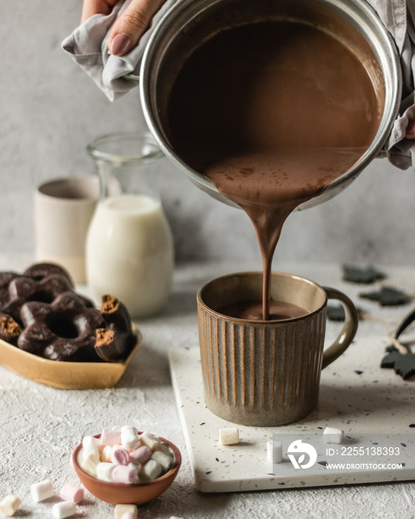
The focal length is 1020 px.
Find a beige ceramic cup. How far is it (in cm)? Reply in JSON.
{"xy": [267, 349], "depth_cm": 67.8}
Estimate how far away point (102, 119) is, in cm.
99.8
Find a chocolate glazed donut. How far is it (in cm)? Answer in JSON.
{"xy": [61, 329], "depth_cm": 78.1}
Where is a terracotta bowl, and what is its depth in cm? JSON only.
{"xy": [125, 489], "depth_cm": 61.6}
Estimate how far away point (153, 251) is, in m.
0.89
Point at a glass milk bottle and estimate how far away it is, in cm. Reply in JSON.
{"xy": [129, 225], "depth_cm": 88.0}
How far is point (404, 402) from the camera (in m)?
0.73
